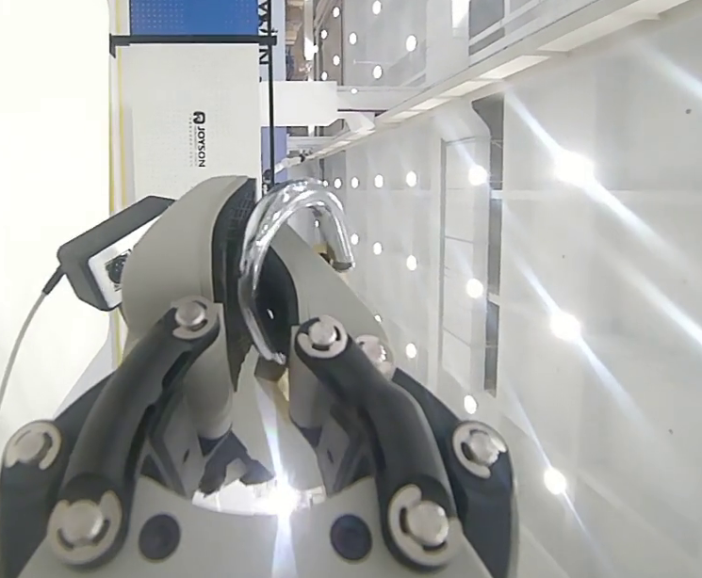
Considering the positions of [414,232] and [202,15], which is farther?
[414,232]

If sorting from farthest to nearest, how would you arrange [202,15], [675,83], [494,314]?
[494,314] → [675,83] → [202,15]

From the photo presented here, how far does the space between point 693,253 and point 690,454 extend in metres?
1.593

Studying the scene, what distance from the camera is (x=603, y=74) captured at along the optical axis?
418.5 cm

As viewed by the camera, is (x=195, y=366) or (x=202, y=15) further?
(x=202, y=15)

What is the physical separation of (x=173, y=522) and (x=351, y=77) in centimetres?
688.2

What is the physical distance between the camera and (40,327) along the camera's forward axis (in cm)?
46.1

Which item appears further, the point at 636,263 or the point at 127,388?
the point at 636,263

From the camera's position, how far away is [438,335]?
6211 millimetres

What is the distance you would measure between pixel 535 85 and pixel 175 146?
11.959ft

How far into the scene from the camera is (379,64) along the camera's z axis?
597.1 centimetres

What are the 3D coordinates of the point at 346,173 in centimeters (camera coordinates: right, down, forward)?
(-5.8, -184.8, 722.0)

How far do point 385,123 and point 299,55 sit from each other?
1576 mm

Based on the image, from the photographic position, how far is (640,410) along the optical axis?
434.0 centimetres

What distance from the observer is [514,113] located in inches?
190.43

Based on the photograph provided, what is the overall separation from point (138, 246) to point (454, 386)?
6218 millimetres

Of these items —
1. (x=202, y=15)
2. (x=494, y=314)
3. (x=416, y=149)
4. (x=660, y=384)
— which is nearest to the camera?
(x=202, y=15)

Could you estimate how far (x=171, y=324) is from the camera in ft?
0.292

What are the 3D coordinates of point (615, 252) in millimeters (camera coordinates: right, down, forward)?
(2293, -330, 4326)

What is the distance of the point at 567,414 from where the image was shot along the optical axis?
15.835 ft

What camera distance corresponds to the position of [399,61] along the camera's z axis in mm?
5660

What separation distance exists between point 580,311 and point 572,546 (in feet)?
7.497

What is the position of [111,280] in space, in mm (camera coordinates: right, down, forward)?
(-120, -3, 213)
